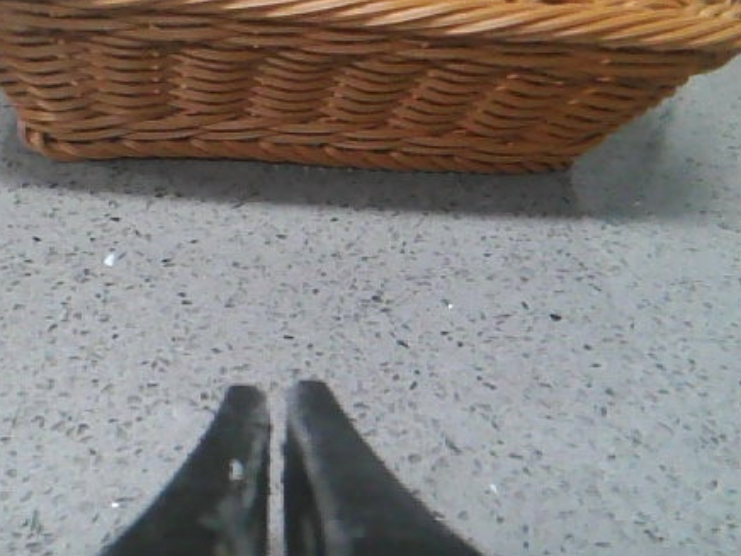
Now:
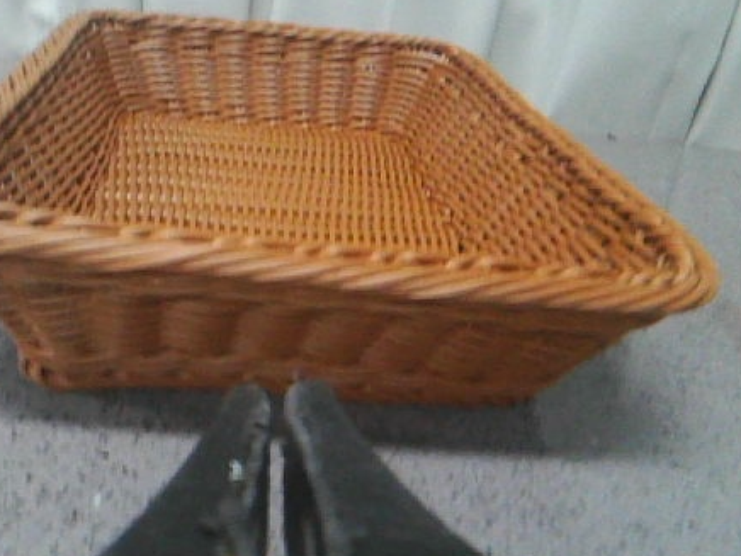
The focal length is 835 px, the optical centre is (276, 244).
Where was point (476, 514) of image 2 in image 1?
[510, 271]
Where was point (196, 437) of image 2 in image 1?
[212, 206]
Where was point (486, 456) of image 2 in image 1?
[521, 220]
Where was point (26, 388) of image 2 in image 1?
[29, 158]
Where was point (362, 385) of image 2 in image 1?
[389, 149]
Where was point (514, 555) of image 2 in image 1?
[550, 309]
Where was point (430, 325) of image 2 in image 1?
[467, 73]
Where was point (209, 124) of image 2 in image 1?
out of view
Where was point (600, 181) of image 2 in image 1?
out of view
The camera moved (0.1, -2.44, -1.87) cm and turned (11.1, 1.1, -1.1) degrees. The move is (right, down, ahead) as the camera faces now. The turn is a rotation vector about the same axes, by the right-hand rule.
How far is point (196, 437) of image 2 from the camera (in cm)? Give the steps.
Same point in image 1: (212, 206)
Lens distortion: small
With the camera's turn undone = (212, 206) rotated by (-11.1, -1.1, 1.1) degrees = (194, 367)
Shift in y = 367 - 437 = -70 px
Pixels from centre = 367 - 244 = 123 px
Depth = (focal length * move down - pixels from centre * move ahead) / shift = (835 * (-2.44) - 123 * (-1.87)) / (-70) = (-2037.4 - (-230.01)) / (-70) = -1807.39 / (-70) = 25.8 cm
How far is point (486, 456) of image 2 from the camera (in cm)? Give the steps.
Same point in image 1: (521, 220)
Lens distortion: small
With the camera's turn undone = (521, 220) rotated by (-11.1, -1.1, 1.1) degrees = (506, 387)
Shift in y = 387 - 456 = -69 px
Pixels from centre = 387 - 244 = 143 px
Depth = (focal length * move down - pixels from centre * move ahead) / shift = (835 * (-2.44) - 143 * (-1.87)) / (-69) = (-2037.4 - (-267.41)) / (-69) = -1769.99 / (-69) = 25.7 cm
